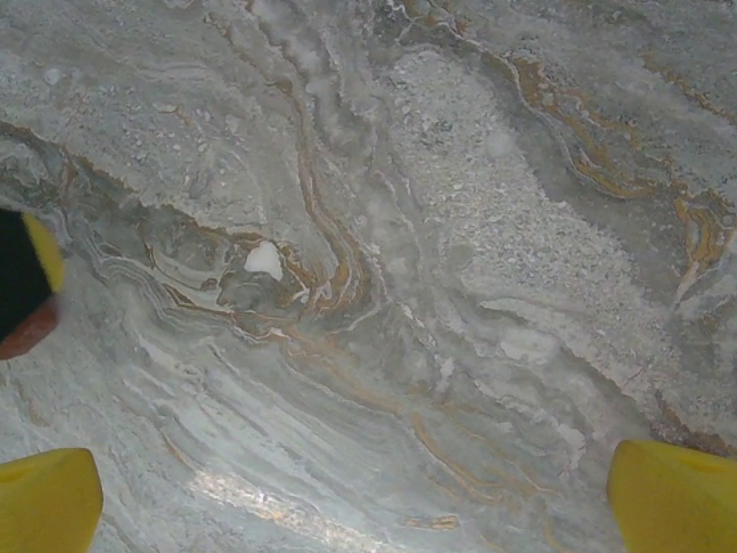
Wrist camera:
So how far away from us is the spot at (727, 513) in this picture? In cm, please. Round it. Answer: Roughly 7 cm from the viewpoint.
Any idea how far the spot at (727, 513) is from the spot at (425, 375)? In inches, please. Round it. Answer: ~7 in
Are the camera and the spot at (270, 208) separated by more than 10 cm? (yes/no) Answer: Yes
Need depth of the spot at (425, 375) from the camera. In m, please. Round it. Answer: Approximately 0.24 m.
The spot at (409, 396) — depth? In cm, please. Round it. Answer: 25 cm, roughly.
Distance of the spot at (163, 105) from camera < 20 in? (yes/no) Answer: Yes
